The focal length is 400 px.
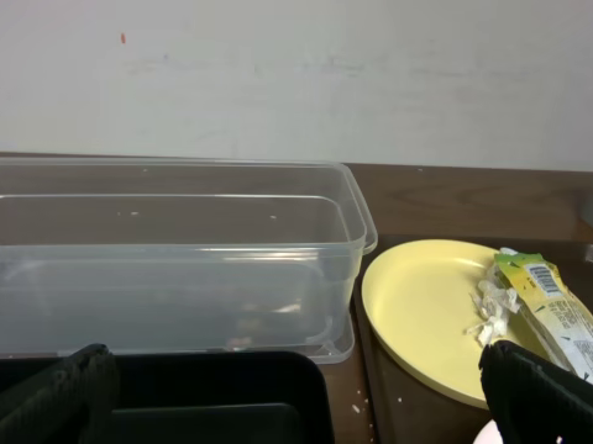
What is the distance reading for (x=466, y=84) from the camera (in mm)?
555

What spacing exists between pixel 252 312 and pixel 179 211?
0.449 ft

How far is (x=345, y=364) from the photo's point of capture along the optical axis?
0.29 m

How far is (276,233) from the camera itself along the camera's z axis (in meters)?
0.38

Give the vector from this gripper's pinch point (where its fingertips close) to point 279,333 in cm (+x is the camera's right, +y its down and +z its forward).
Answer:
(-1.1, 4.8, 19.7)

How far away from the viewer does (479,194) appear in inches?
21.46

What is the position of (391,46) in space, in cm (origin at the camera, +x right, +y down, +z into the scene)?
(12.4, -23.1, 52.5)

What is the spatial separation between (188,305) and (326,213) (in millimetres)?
146

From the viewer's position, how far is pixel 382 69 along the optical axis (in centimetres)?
54.0

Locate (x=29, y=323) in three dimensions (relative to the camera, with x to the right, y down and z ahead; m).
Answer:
(-0.185, 0.071, 0.275)

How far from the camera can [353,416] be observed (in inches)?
10.23

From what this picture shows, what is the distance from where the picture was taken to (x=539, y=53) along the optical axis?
0.54m

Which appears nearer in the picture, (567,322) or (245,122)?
(567,322)

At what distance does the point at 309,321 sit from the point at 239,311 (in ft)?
0.17

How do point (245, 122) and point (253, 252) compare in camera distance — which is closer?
point (253, 252)

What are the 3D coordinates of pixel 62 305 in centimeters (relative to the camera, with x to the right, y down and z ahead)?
(-15.5, 5.5, 26.4)

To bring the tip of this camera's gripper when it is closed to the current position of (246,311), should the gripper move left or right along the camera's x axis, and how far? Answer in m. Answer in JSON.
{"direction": "left", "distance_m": 0.033}

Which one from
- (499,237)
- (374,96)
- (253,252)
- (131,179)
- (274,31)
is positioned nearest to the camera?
(253,252)

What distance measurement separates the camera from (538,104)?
57.4cm

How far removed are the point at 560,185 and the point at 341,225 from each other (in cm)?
44.3

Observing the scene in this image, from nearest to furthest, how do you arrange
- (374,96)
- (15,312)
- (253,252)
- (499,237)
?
(253,252)
(15,312)
(499,237)
(374,96)

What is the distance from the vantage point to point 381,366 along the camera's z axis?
0.29m

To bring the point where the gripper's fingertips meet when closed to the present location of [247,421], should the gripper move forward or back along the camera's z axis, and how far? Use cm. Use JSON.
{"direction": "forward", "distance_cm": 15.5}

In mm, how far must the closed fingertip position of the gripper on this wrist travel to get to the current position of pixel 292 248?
149

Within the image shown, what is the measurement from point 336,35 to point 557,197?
0.37 meters

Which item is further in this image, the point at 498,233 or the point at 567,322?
the point at 498,233

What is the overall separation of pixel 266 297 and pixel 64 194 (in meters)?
0.21
